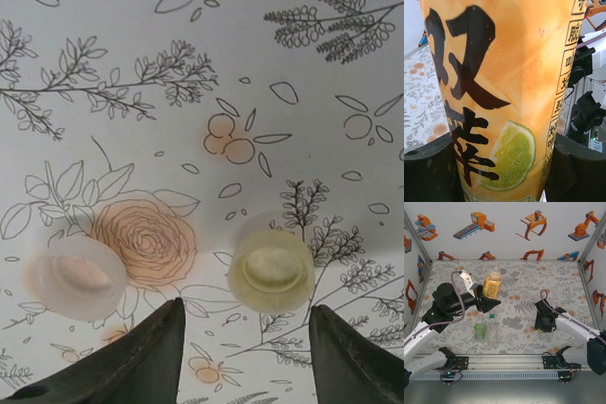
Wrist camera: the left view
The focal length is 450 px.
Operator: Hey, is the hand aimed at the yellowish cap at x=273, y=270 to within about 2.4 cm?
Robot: yes
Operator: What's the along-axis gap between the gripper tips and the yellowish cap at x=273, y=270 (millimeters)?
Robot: approximately 20 mm
